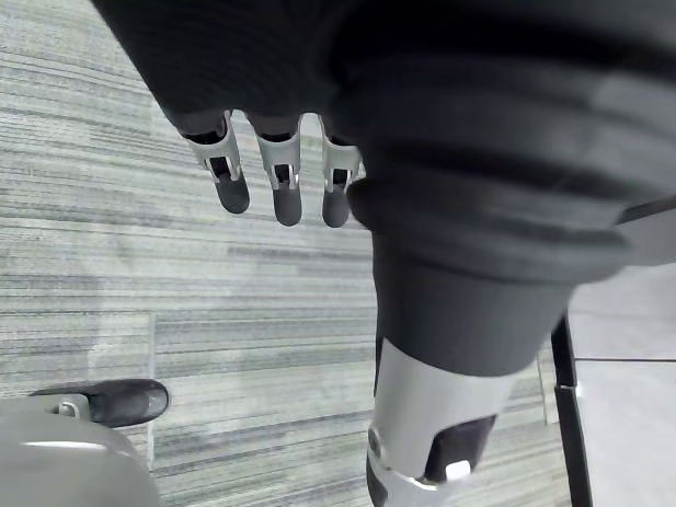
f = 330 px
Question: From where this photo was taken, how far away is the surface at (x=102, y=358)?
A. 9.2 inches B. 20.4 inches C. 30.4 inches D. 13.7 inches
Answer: B

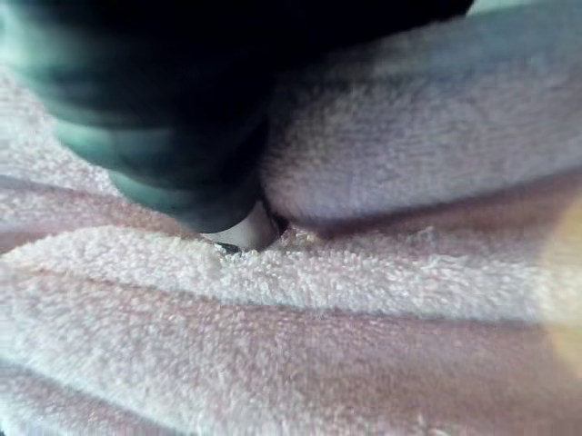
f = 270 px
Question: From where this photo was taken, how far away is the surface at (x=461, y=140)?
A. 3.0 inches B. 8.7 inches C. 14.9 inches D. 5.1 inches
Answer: A

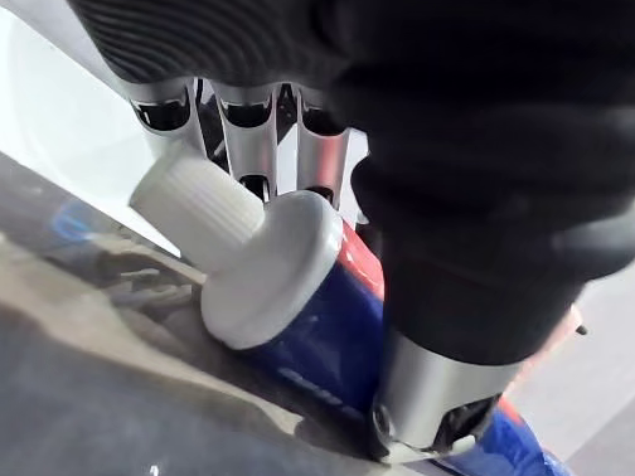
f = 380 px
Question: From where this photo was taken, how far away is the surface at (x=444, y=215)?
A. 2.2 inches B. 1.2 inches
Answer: A

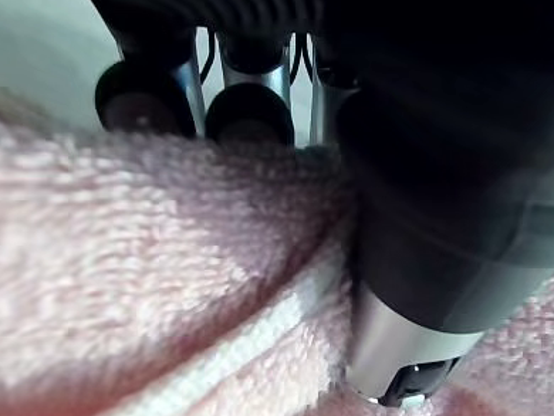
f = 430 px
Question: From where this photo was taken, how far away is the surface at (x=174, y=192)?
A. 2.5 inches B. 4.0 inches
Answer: B

